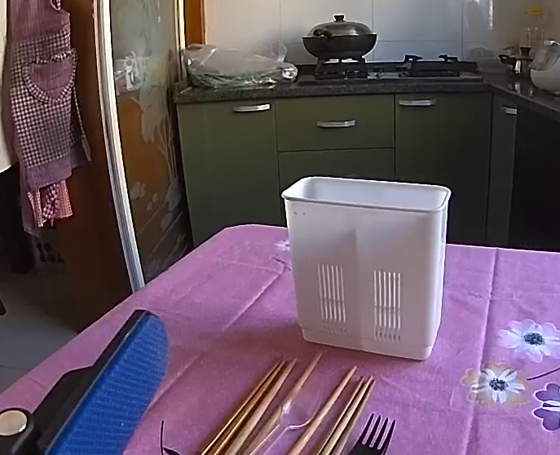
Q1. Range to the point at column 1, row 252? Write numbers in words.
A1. Two hundred forty-one centimetres

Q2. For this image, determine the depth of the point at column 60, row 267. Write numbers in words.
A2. Two hundred thirty-two centimetres

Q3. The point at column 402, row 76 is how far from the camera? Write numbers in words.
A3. One hundred ninety-six centimetres

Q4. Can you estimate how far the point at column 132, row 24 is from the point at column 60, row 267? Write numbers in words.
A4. One hundred thirty centimetres

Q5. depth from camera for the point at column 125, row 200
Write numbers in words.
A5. One hundred fifty centimetres

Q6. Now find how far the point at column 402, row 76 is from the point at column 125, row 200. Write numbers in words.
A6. One hundred twenty-one centimetres

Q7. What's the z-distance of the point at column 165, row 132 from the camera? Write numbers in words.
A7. One hundred ninety-one centimetres

